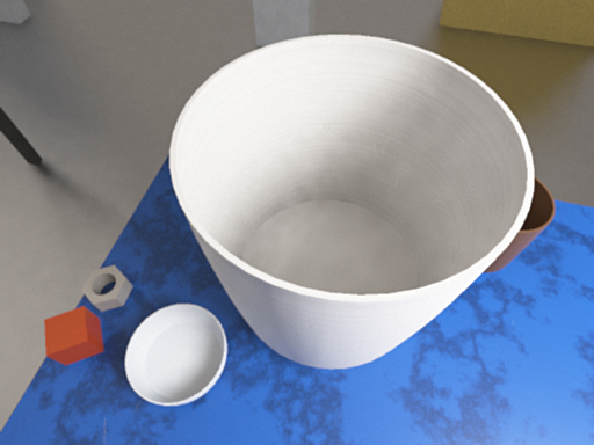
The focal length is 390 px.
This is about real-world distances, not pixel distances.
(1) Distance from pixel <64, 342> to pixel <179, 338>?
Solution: 9.9cm.
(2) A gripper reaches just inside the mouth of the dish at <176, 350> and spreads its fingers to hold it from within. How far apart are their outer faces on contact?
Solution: 8.7cm.
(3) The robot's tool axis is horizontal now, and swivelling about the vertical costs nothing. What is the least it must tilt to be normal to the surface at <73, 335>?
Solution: 90°.
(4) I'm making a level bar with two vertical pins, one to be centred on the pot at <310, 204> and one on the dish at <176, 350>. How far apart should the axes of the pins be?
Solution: 17.0cm.
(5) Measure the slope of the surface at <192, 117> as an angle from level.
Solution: 88°.
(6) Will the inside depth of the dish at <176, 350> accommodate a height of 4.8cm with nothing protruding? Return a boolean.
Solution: False
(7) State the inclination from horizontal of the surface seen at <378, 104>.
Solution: 87°.
